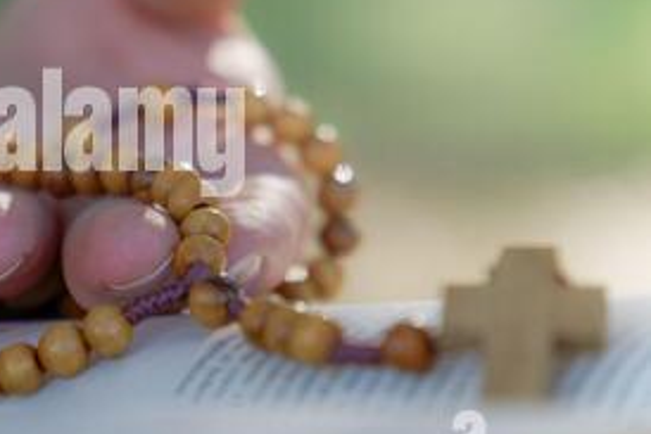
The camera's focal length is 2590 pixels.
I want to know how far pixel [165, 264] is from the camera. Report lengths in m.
0.452 m
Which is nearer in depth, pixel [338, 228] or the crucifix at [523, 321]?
The crucifix at [523, 321]
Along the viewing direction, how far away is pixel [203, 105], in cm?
51.8 cm
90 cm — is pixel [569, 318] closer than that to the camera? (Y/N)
Y
